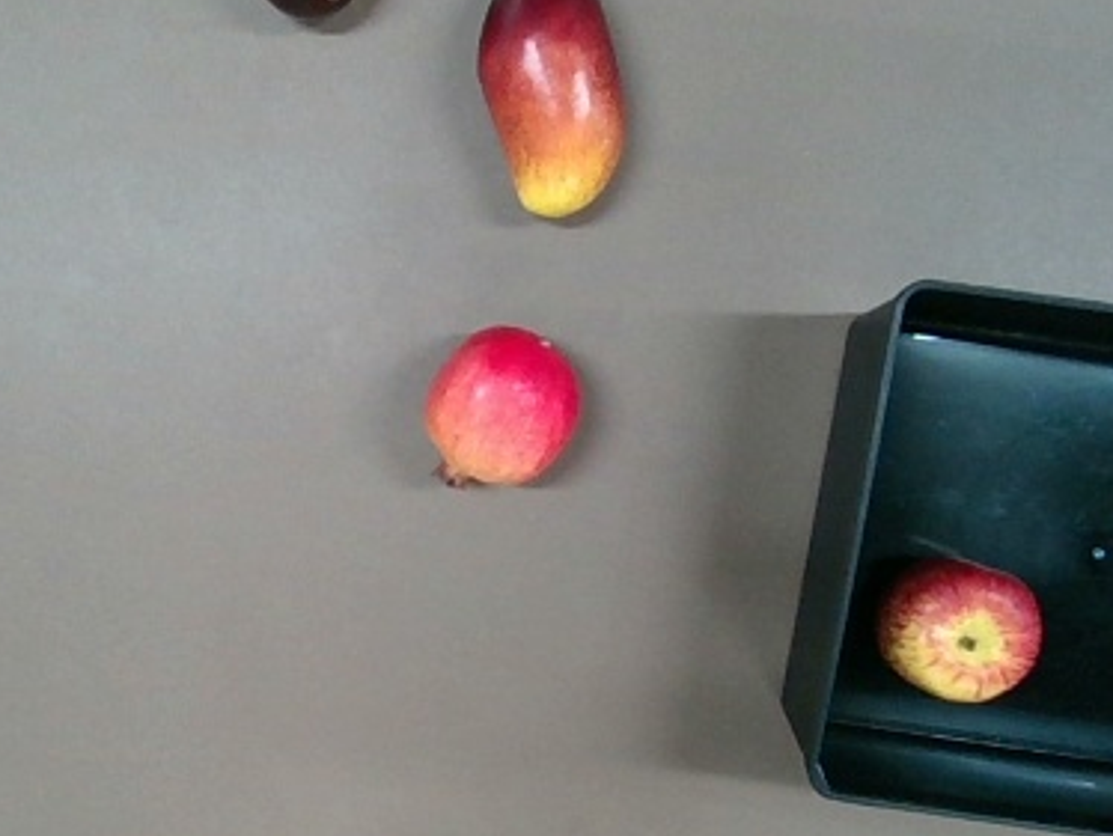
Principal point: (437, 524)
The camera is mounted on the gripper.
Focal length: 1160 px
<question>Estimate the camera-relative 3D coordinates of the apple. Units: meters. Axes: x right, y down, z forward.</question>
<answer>(0.252, 0.049, 0.558)</answer>
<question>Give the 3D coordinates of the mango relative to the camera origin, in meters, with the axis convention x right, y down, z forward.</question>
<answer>(0.054, -0.210, 0.547)</answer>
